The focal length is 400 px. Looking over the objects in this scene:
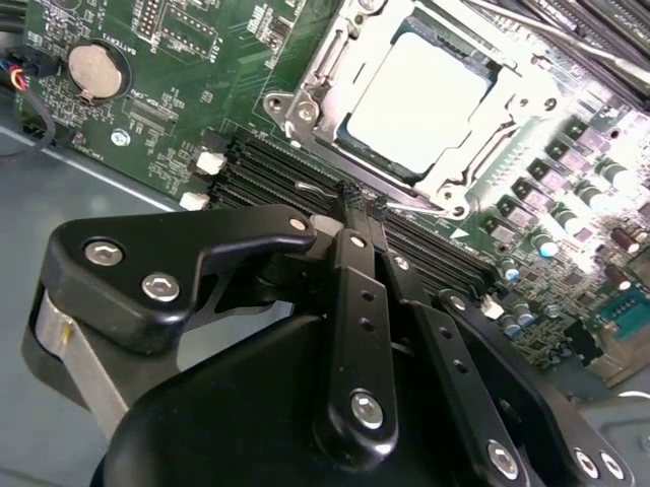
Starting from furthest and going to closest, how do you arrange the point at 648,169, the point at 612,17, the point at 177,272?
the point at 648,169
the point at 612,17
the point at 177,272

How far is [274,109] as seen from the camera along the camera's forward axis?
0.540ft

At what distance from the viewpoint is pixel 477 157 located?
166 millimetres

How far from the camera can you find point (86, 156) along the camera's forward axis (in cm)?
17.9

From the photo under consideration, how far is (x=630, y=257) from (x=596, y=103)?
0.08 metres

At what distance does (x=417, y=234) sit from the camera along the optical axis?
191 millimetres

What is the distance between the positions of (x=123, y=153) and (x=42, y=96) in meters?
0.04

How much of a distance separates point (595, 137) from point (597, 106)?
0.041 ft

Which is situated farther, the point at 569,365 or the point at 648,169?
the point at 569,365

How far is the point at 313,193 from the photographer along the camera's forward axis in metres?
0.18

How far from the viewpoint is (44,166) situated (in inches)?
6.44

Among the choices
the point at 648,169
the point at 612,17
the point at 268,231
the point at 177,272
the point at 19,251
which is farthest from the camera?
the point at 19,251

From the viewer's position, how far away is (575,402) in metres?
0.20

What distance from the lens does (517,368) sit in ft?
0.32

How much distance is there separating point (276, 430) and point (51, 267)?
4.8cm

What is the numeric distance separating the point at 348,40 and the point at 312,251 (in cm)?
8.2

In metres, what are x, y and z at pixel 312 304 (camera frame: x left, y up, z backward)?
(0.003, -0.017, -0.109)

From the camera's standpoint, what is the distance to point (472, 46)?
5.71 inches

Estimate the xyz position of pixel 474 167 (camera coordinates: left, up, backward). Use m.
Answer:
(-0.064, 0.031, -0.169)

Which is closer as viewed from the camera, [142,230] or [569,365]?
[142,230]

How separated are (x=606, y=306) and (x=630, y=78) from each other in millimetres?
118

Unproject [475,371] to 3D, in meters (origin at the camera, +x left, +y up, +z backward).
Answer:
(-0.032, -0.027, -0.084)
